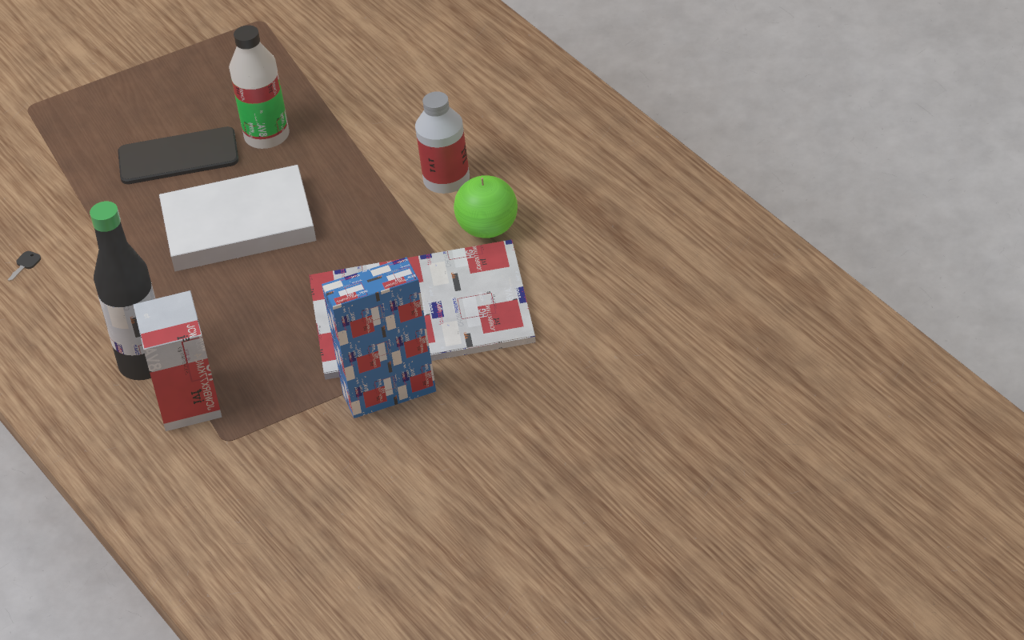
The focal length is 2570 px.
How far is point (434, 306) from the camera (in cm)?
292.2
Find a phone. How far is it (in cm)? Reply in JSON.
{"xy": [178, 155], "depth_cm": 315.6}
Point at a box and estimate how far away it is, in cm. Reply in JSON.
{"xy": [379, 337], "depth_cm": 275.5}
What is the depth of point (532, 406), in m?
2.81
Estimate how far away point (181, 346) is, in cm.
275.3
